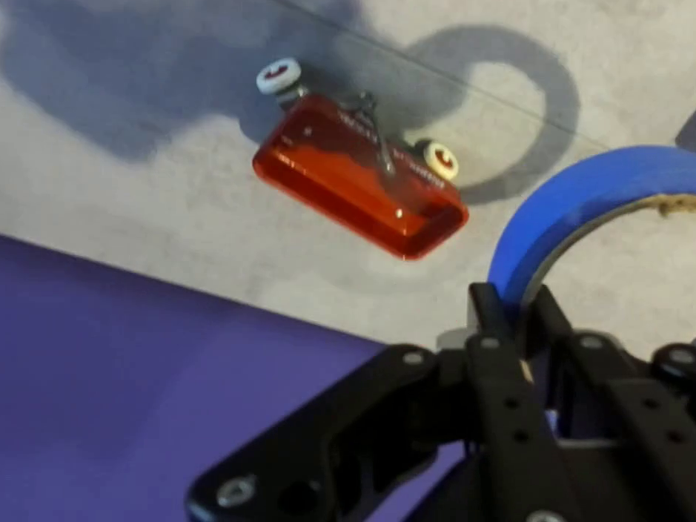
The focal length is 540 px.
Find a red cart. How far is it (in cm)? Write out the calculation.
Location: (356, 184)
Edges: (283, 118), (466, 222)
Span in pixels = √((466 - 283)² + (222 - 118)²) = 210 px
True span ≈ 9.9 cm
Depth = focal length · true span / span in pixels = 540 · 9.9 / 210 = 25.5 cm
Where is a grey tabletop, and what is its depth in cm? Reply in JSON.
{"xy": [187, 218], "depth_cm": 33.0}
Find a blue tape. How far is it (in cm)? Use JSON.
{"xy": [623, 170], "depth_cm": 14.3}
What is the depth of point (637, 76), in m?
0.247
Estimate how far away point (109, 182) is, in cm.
31.1
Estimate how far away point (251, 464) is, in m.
0.089
